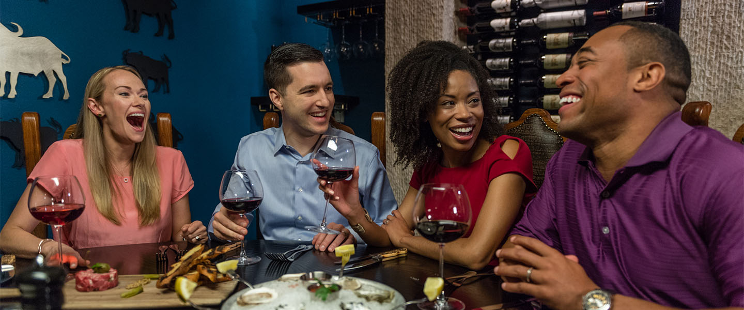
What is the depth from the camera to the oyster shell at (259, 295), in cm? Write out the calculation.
Opposite edges: (236, 299), (277, 294)
Physical size across the view: about 8.2 cm
Size in the image = sqrt((277 - 236)^2 + (299 - 294)^2) = 41 px
Focal length: about 470 px
Depth = focal length * physical size / size in the image = 470 * 8.2 / 41 = 94.0 cm
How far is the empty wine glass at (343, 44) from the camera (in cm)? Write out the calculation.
Opposite edges: (341, 25), (348, 59)
Physical size across the view: about 30.3 cm
Size in the image = sqrt((348 - 341)^2 + (59 - 25)^2) = 35 px
Depth = focal length * physical size / size in the image = 470 * 30.3 / 35 = 406.9 cm
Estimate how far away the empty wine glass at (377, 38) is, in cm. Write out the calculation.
Opposite edges: (378, 19), (378, 56)
Physical size across the view: about 31.6 cm
Size in the image = 56 - 19 = 37 px
Depth = focal length * physical size / size in the image = 470 * 31.6 / 37 = 401.4 cm
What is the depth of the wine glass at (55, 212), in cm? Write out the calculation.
Opposite edges: (62, 175), (62, 263)
Physical size across the view: about 23.3 cm
Size in the image = 263 - 175 = 88 px
Depth = focal length * physical size / size in the image = 470 * 23.3 / 88 = 124.4 cm
